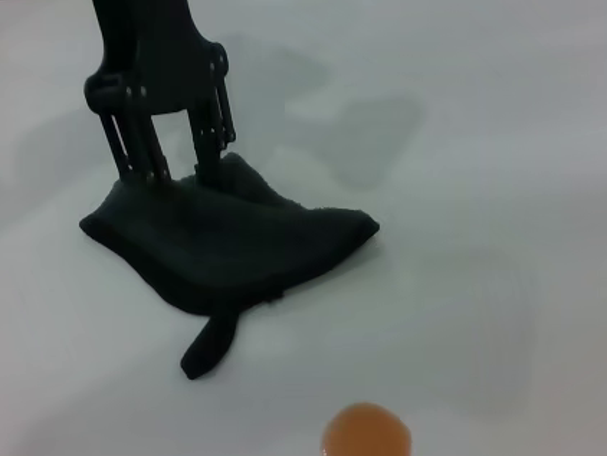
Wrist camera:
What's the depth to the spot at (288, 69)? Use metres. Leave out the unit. 0.599
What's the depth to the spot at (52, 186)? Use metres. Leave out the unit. 0.518
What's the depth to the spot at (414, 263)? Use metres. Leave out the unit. 0.458
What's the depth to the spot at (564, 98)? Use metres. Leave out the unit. 0.561
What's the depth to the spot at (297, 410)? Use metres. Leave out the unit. 0.391
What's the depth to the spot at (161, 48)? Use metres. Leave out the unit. 0.428
